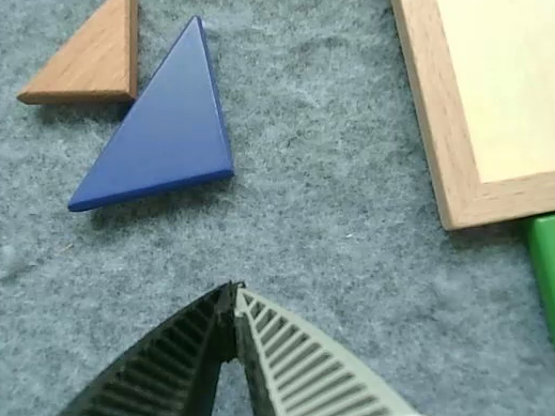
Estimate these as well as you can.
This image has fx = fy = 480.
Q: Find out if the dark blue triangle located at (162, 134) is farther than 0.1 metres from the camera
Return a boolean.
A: true
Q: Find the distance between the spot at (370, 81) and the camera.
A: 14.1 centimetres
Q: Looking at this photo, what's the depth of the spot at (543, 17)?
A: 13.6 centimetres
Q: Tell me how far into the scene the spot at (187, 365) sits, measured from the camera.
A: 9.8 centimetres
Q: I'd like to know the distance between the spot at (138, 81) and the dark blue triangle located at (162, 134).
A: 2.3 centimetres
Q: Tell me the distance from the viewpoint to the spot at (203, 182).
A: 13.3 centimetres
